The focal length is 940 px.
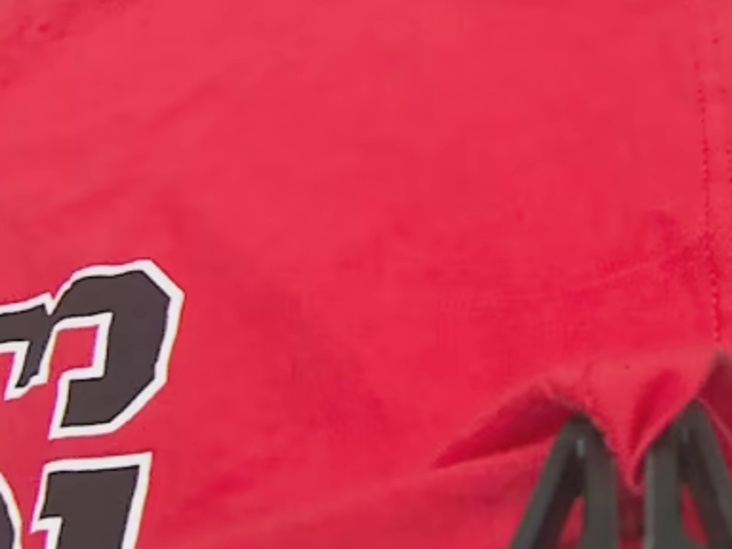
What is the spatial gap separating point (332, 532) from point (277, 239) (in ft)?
0.28

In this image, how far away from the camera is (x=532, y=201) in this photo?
0.633 feet

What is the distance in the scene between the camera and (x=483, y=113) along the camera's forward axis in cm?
21.3

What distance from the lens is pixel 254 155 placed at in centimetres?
24.9

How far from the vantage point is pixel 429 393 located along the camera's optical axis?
0.597 feet

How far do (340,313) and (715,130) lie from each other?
8.6 centimetres

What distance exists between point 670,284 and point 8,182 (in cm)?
20.7

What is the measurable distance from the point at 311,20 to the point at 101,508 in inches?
5.20

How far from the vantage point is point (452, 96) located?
0.22m

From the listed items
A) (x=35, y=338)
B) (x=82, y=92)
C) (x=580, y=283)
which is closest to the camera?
(x=580, y=283)

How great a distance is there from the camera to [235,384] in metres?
0.21

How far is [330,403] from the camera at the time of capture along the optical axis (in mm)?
196

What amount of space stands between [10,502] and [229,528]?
0.255 ft

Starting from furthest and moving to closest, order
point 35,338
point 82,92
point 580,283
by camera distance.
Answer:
point 82,92 → point 35,338 → point 580,283

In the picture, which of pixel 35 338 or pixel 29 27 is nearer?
pixel 35 338

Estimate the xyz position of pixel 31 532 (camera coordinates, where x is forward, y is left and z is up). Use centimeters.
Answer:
(22.6, 7.1, -5.7)

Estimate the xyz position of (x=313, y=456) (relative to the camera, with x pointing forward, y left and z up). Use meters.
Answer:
(0.192, 0.010, -0.036)

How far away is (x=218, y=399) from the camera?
21.5 cm

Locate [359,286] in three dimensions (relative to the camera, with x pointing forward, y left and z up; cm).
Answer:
(20.8, 0.1, -0.3)

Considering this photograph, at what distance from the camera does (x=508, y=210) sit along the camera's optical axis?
196 mm

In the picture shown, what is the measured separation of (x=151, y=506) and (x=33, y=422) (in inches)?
1.87

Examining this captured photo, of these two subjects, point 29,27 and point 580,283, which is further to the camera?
point 29,27
